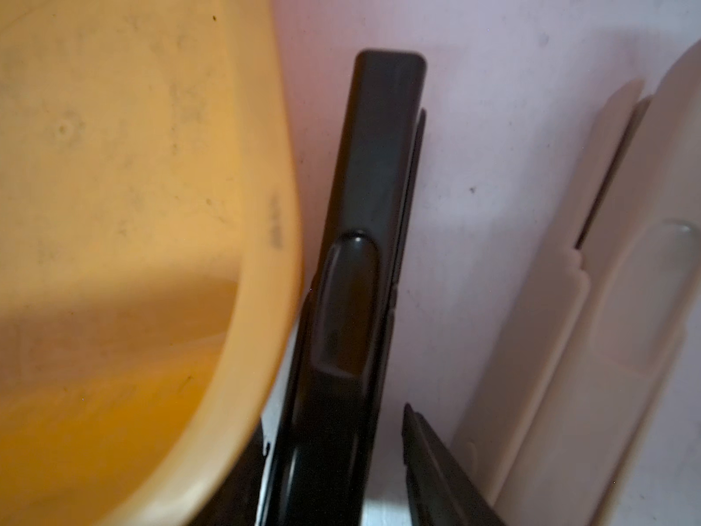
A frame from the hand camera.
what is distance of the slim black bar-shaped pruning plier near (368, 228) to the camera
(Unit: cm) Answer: approx. 8cm
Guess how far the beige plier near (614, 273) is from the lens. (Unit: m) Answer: approx. 0.07m
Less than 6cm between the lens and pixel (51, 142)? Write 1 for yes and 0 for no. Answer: 0
